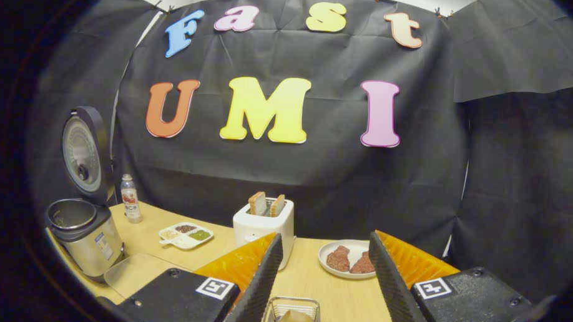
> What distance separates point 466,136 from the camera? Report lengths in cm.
Estimated at 59.5 cm.
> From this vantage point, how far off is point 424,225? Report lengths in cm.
66.8 cm.
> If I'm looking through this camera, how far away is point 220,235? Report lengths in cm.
That's 59.2 cm.
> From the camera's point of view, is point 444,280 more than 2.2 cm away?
Yes
